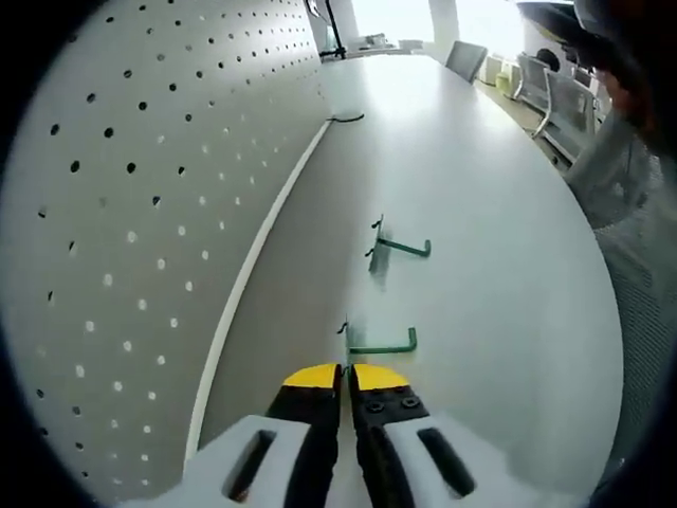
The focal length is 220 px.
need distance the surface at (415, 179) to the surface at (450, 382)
0.181 meters
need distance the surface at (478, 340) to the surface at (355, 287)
0.089 meters
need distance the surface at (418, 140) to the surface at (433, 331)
0.240 meters
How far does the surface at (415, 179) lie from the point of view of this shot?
0.205 meters
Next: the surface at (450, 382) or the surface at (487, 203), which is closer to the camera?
the surface at (450, 382)
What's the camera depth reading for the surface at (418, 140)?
0.251 meters
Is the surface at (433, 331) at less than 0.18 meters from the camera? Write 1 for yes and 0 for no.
1
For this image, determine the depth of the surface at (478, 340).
0.113 meters
